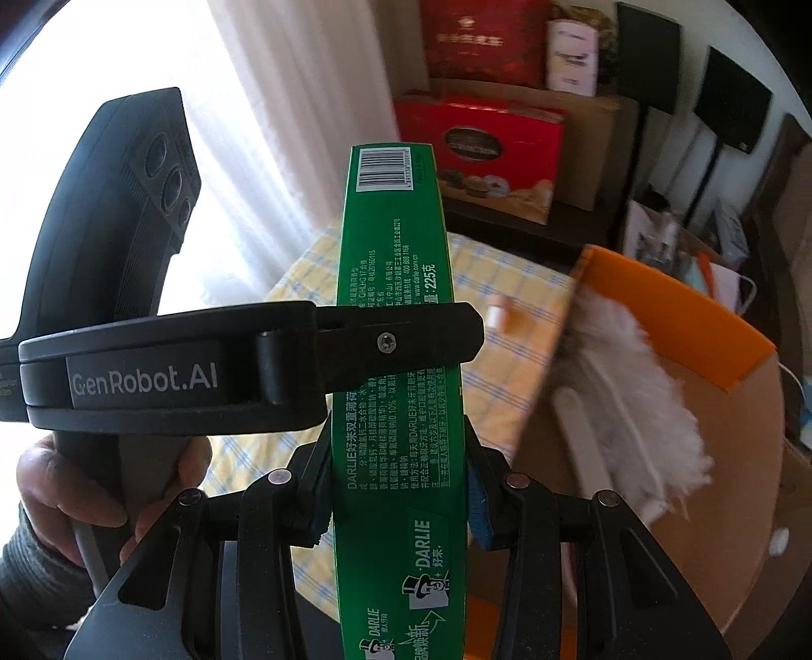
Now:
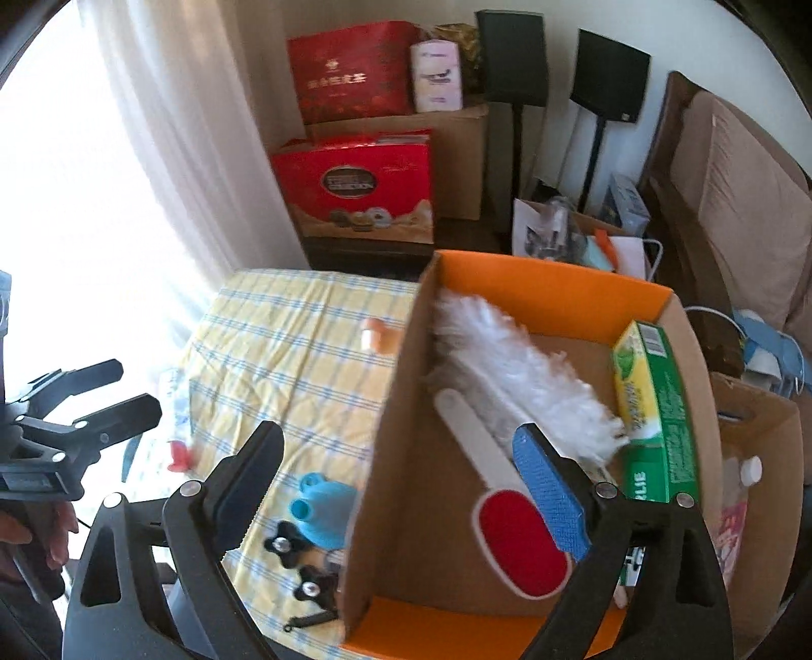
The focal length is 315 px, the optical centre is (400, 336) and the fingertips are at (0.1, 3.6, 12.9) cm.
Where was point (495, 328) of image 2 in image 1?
[633, 340]
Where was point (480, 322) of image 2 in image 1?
[620, 329]
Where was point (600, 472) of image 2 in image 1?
[677, 503]
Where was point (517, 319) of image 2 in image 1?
[651, 336]
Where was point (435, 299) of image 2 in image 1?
[578, 294]
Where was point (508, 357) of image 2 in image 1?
[638, 373]
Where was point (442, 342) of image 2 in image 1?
[575, 339]
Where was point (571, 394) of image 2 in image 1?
[682, 423]
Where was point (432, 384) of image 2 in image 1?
[553, 378]
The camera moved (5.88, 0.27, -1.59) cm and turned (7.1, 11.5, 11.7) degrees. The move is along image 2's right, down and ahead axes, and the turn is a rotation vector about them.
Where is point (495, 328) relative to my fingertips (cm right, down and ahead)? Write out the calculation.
Same point in image 1: (633, 340)
Lens distortion: too large to triangulate
Depth by eye ≈ 23.5 cm
Right of the camera ≈ 7.4 cm
Down from the camera ≈ -0.6 cm
Offset = (right, down, depth) - fingertips = (7.4, -0.6, 23.5) - (0.1, 3.6, 12.9) = (7.3, -4.2, 10.6) cm
Would closing now pinch that exact spot? no
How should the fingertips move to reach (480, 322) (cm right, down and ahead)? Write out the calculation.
Same point in image 1: (620, 329)
Lens distortion: too large to triangulate
Depth by eye ≈ 24.2 cm
Right of the camera ≈ 6.3 cm
Down from the camera ≈ -1.1 cm
Offset = (right, down, depth) - fingertips = (6.3, -1.1, 24.2) - (0.1, 3.6, 12.9) = (6.2, -4.7, 11.3) cm
Would closing now pinch that exact spot? no
